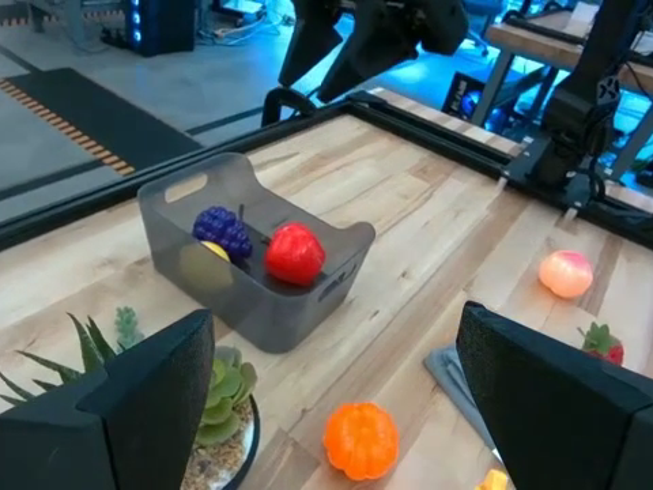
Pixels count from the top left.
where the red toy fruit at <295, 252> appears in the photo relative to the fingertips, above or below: above
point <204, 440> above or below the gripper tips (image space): below
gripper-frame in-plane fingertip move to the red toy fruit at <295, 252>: 0.8 cm left; 9.1 cm down
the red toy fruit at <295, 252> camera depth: 42.1 cm
